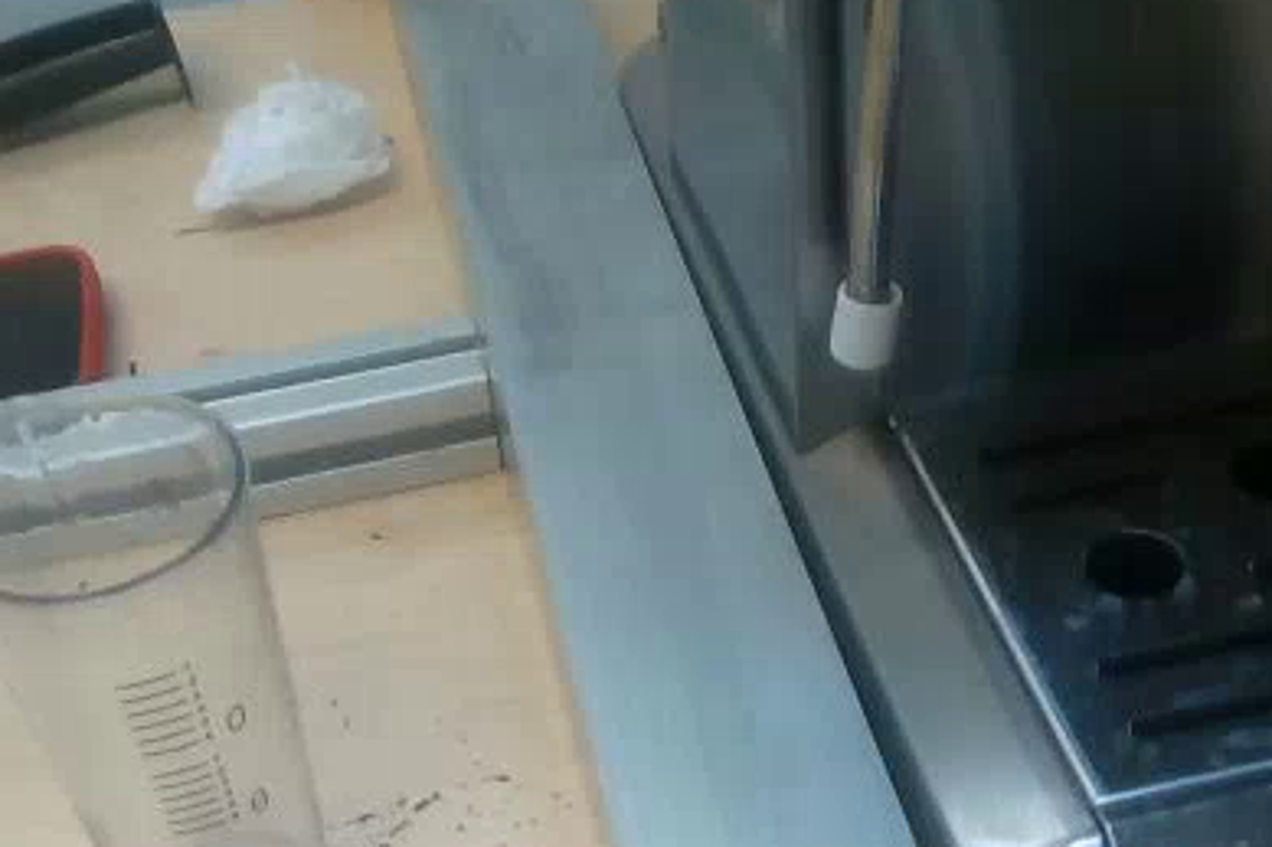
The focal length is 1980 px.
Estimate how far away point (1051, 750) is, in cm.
35.0
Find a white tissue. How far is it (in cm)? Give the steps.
Pixel: (309, 142)
Endpoints: (197, 191), (369, 105)
Size in pixels = √((369 − 197)² + (191 − 105)²) = 192 px
True size ≈ 5.8 cm
Distance from the camera = focal length × true size / size in pixels = 1980 × 5.8 / 192 = 59.8 cm
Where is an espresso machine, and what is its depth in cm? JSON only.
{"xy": [1159, 214], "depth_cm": 39.5}
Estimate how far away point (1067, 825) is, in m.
0.338
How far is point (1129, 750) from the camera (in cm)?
34.6
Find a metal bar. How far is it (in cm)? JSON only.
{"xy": [766, 845], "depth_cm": 34.7}
